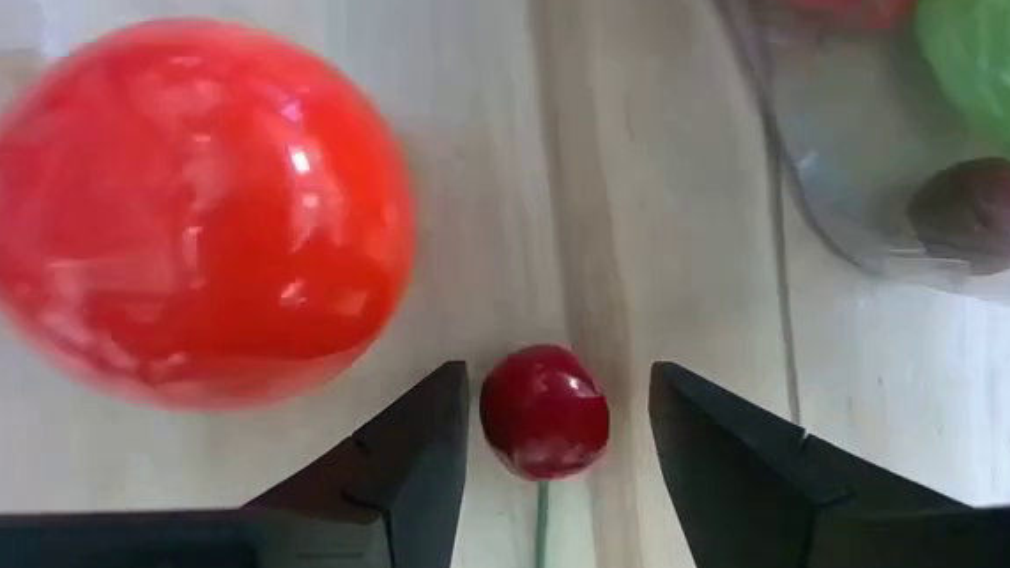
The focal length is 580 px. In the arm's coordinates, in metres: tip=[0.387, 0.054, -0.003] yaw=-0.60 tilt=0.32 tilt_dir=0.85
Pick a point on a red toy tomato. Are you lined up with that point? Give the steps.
Red toy tomato: pixel (188, 211)
Where the gripper would land: (575, 386)
Gap right in the picture: about -0.049 m
Gap up in the picture: about 0.029 m
Picture right, in the arm's axes = (cos(yaw), sin(yaw)) = (cos(-0.60), sin(-0.60)) = (0.825, -0.565)
Picture up, in the arm's axes = (-sin(yaw), cos(yaw)) = (0.565, 0.825)
Move = gap right * picture right + gap up * picture up = -0.049 * (0.825, -0.565) + 0.029 * (0.565, 0.825) = (-0.024, 0.052) m
New position = tip + move = (0.387, 0.054) + (-0.024, 0.052) = (0.363, 0.106) m
Length of the move = sqrt((-0.024)^2 + 0.052^2) = 0.057 m
Lined up (within 0.02 m)? 0.057 >= 0.02, so no
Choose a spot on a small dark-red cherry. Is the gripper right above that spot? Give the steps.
Small dark-red cherry: pixel (543, 407)
Where the gripper would land: (575, 386)
Gap right in the picture: about -0.007 m
Gap up in the picture: about -0.001 m
Picture right, in the arm's axes = (cos(yaw), sin(yaw)) = (cos(-0.60), sin(-0.60)) = (0.825, -0.565)
Picture up, in the arm's axes = (-sin(yaw), cos(yaw)) = (0.565, 0.825)
Move = gap right * picture right + gap up * picture up = -0.007 * (0.825, -0.565) + (-0.001) * (0.565, 0.825) = (-0.006, 0.003) m
New position = tip + move = (0.387, 0.054) + (-0.006, 0.003) = (0.381, 0.057) m
Length of the move = sqrt((-0.006)^2 + 0.003^2) = 0.007 m
Lined up (within 0.02 m)? 0.007 < 0.02, so yes
